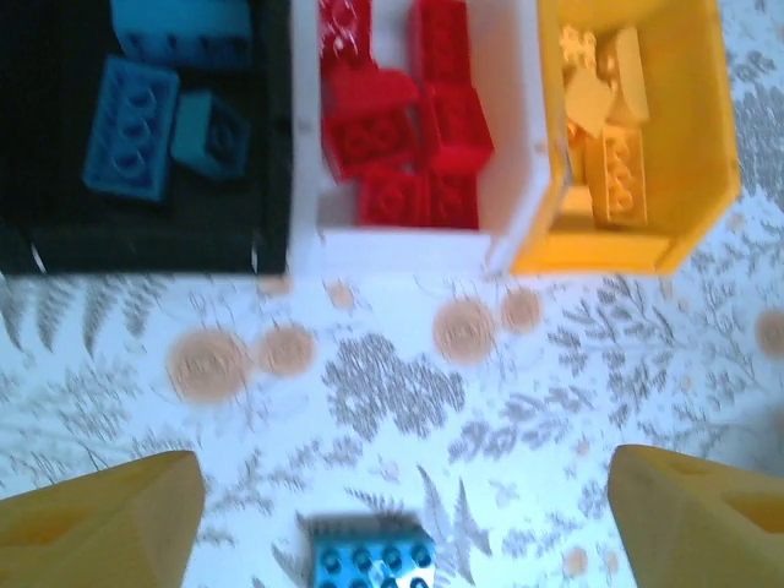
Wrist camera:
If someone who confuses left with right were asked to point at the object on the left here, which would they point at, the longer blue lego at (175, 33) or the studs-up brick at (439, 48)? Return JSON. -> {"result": "the studs-up brick"}
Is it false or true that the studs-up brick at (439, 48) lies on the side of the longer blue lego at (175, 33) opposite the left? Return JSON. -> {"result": "true"}
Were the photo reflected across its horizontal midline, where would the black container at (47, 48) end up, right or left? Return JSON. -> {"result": "left"}
